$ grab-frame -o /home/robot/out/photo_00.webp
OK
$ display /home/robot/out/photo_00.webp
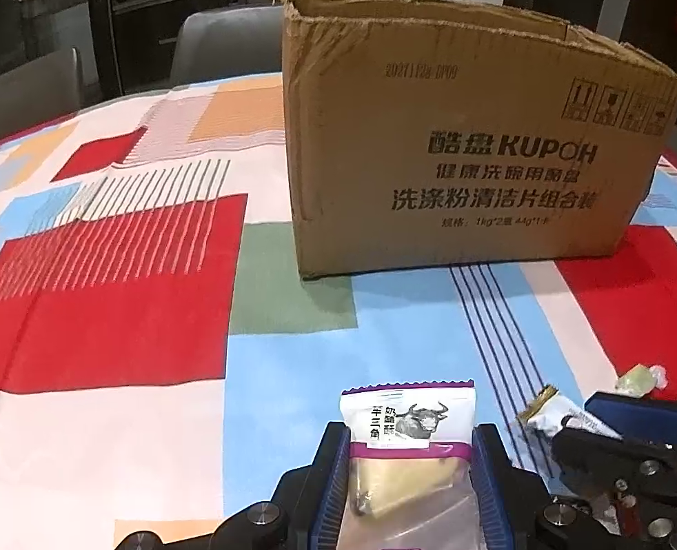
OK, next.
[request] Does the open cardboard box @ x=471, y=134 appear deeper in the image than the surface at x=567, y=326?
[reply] no
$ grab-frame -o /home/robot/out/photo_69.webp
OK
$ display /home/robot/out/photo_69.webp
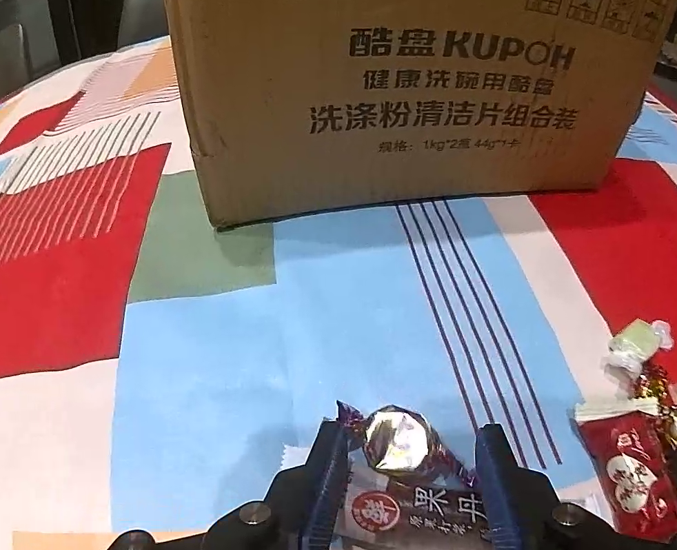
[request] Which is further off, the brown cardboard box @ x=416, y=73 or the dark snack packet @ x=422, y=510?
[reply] the brown cardboard box
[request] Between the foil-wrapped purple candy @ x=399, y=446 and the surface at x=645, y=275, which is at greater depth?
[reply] the surface at x=645, y=275
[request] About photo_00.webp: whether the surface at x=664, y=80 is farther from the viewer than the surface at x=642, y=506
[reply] yes
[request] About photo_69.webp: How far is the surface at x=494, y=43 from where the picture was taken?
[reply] 15 centimetres
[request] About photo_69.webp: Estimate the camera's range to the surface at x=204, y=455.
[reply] 13 centimetres
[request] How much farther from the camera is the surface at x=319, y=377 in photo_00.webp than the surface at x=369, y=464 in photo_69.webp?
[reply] 9 centimetres
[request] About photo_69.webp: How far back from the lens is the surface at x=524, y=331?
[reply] 16 centimetres
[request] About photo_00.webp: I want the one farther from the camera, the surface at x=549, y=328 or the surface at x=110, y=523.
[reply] the surface at x=549, y=328
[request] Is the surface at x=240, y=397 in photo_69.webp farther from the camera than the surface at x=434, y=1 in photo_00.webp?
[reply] no
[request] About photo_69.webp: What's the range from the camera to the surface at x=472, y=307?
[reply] 17 centimetres
